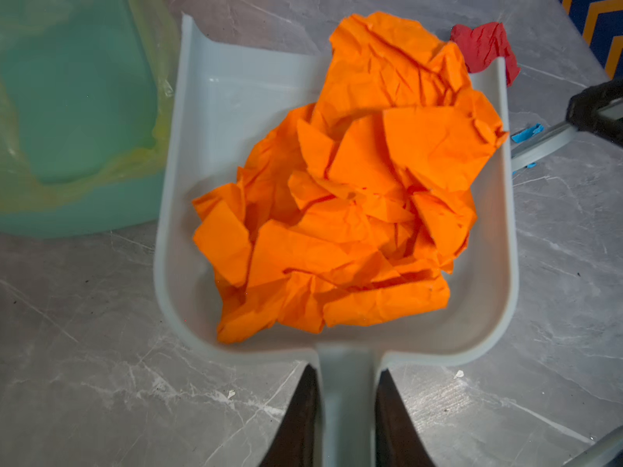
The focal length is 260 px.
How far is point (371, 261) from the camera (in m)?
0.094
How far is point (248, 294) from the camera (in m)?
0.087
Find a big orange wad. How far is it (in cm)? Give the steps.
Pixel: (345, 202)
Opposite edges: (250, 337), (466, 76)
Span in pixels = √((466 − 250)² + (337 − 76)²) = 339 px
Physical span ≈ 11.9 cm
Depth = focal length × physical span ÷ span in pixels = 260 × 11.9 ÷ 339 = 9.1 cm
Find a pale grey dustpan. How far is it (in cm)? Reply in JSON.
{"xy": [231, 105], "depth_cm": 11.4}
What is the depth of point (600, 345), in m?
0.334
